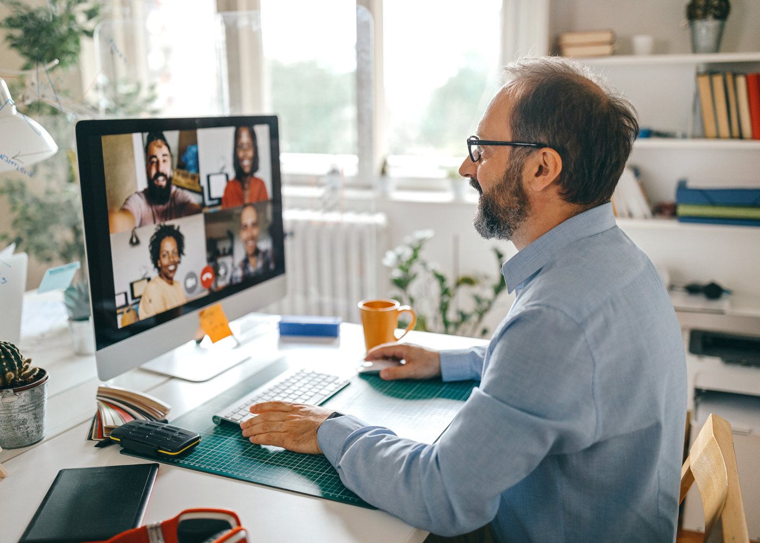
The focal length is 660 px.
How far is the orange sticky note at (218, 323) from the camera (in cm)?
147.1
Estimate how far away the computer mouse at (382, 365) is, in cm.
142.1
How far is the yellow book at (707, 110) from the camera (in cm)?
241.6
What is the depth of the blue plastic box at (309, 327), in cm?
167.3
